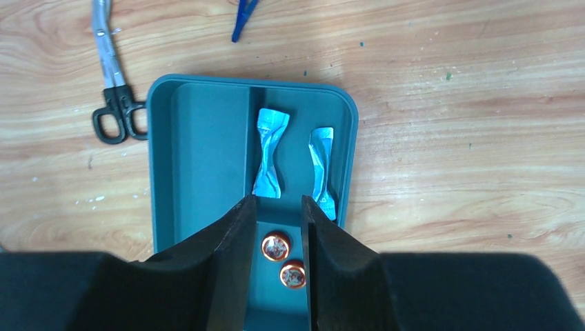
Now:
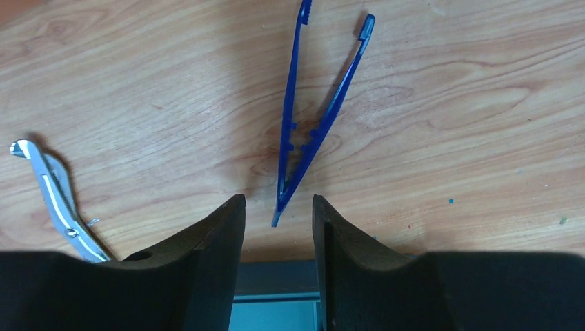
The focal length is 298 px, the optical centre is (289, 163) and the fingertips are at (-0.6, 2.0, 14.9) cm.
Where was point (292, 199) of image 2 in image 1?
[248, 27]
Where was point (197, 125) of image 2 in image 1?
out of view
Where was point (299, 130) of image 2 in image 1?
out of view
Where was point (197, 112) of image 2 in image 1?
out of view
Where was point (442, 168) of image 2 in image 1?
[354, 13]
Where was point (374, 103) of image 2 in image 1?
out of view
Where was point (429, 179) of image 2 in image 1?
[345, 21]
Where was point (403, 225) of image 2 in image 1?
[326, 62]
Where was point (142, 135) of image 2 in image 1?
out of view
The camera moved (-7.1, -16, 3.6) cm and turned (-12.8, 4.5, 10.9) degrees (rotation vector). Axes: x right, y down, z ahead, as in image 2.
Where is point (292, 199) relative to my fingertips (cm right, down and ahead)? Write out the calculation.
In image 1: (248, 27)
Lens distortion: small
With the camera's turn undone = (248, 27) rotated by (12.8, -4.5, -10.9) degrees = (180, -53)
Shift in y = -53 − 199 = -252 px
Pixels from centre = -53 − 163 = -216 px
Depth = (focal length × move down − pixels from centre × move ahead) / shift = (298 × (-16) − (-216) × 3.6) / (-252) = (-4768 − (-777.6)) / (-252) = -3990.4 / (-252) = 15.8 cm
Right of the camera = (x − centre x) × depth / focal length = (292 − 289) × 15.8 / 298 = 0.2 cm
Down from the camera = (y − centre y) × depth / focal length = (199 − 163) × 15.8 / 298 = 1.9 cm
From the fingertips = (right, down, depth) − fingertips = (0.2, 1.9, 15.8) − (-0.6, 2.0, 14.9) = (0.8, -0.1, 0.9) cm
Would closing now pinch that exact spot? maybe
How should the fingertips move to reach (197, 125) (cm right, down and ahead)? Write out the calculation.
In image 1: out of view, so can't triangulate
Depth by eye ≈ 13.8 cm
Right of the camera = (x − centre x) × depth / focal length = (197 − 289) × 13.8 / 298 = -4.3 cm
Down from the camera = (y − centre y) × depth / focal length = (125 − 163) × 13.8 / 298 = -1.8 cm
From the fingertips = (right, down, depth) − fingertips = (-4.3, -1.8, 13.8) − (-0.6, 2.0, 14.9) = (-3.7, -3.8, -1.1) cm
Would closing now pinch that exact spot? no
